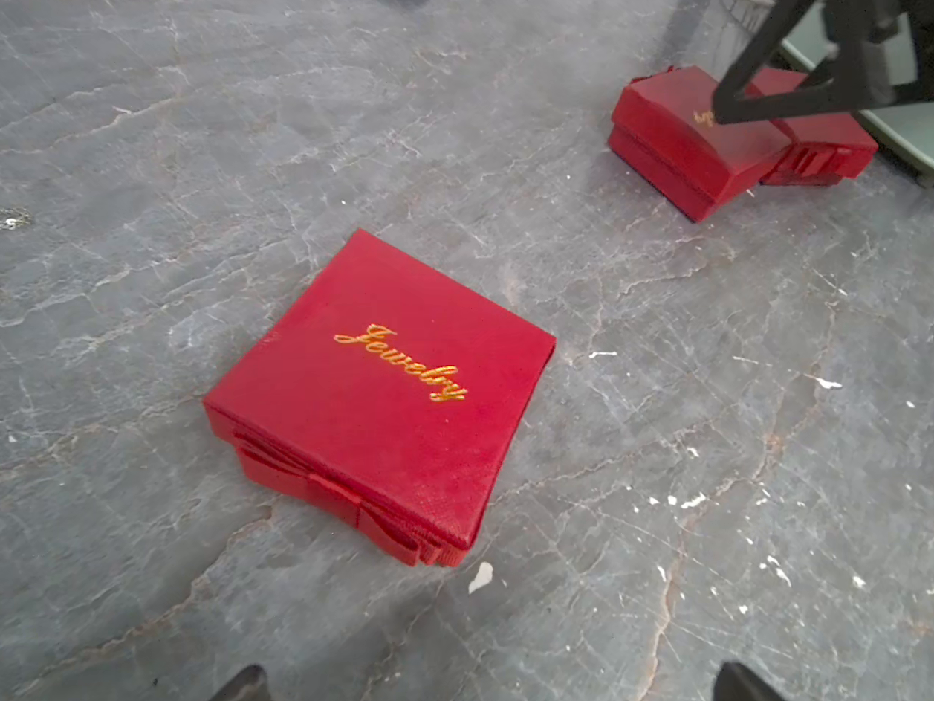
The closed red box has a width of 8.2 cm.
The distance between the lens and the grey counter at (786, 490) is 22.7 cm.
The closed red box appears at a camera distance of 15.6 cm.
